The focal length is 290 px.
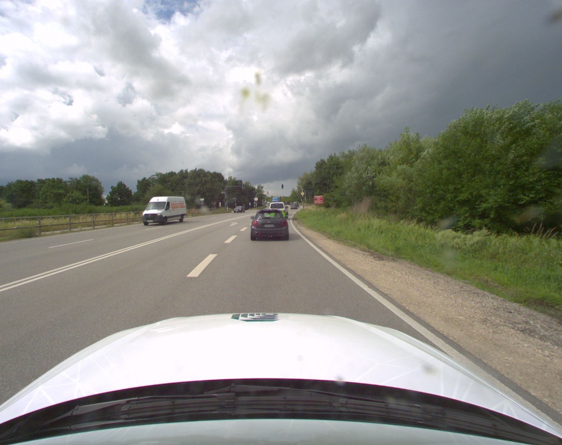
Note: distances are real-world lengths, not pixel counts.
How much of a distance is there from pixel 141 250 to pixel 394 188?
47.3 ft

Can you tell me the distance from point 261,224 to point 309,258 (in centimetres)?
421

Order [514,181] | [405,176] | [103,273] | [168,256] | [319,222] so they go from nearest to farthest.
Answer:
[103,273] → [168,256] → [514,181] → [405,176] → [319,222]

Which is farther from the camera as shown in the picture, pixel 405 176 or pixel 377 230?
pixel 405 176

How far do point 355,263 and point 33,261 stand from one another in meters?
9.54

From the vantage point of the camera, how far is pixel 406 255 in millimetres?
9534

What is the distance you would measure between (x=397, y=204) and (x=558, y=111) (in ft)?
29.2

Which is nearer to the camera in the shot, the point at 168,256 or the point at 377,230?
the point at 168,256

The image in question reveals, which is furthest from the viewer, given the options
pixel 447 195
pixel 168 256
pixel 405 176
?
pixel 405 176

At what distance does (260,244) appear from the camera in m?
11.6

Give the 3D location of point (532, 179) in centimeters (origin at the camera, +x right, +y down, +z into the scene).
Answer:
(972, -169, 1226)

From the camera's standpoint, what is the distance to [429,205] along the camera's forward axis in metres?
16.9

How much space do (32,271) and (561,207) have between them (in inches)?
711

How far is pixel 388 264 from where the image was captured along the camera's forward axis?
8.01 meters

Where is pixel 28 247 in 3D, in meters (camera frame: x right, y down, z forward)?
(-10.76, 1.08, 11.08)

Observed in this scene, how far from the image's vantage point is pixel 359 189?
2912 centimetres

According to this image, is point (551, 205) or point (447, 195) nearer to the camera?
point (551, 205)

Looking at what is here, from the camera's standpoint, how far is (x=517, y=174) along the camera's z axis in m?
12.8

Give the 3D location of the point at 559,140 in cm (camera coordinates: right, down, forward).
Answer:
(1212, -362, 1385)

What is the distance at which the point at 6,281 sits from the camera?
5.54 meters

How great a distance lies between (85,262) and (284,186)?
180ft

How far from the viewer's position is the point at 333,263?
7758mm

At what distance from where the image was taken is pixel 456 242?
374 inches
